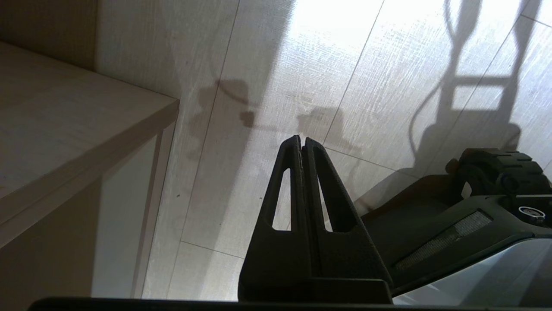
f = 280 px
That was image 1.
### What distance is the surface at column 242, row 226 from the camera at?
556 mm

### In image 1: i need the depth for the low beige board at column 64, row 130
259 mm

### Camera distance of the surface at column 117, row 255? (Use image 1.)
506 mm

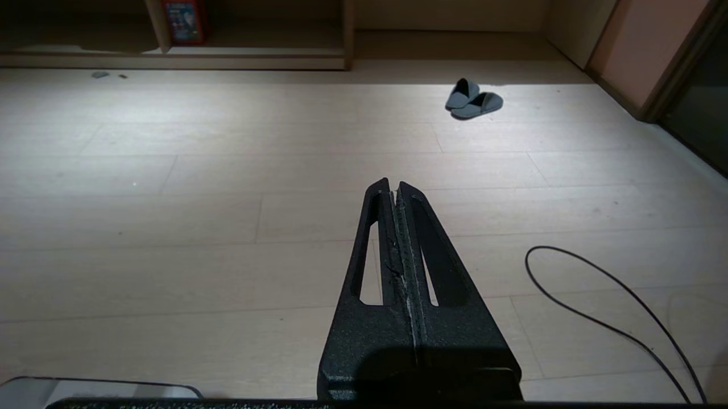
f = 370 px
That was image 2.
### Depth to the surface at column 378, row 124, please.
1412 mm

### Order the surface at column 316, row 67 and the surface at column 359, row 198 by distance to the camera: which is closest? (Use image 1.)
the surface at column 316, row 67

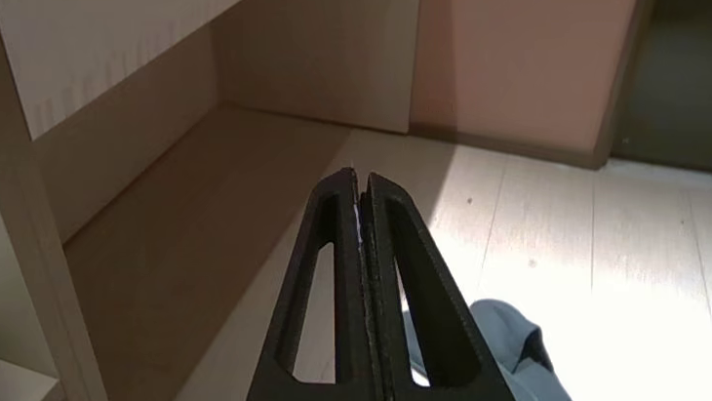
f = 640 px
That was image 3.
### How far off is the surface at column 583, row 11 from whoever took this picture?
1363 mm

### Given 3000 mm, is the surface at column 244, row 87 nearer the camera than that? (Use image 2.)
yep

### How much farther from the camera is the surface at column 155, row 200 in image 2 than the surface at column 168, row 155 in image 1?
561 mm

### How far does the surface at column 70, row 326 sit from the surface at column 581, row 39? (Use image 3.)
1257 mm

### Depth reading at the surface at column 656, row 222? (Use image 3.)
1365 mm

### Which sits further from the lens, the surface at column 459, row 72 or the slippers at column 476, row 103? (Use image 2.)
the surface at column 459, row 72

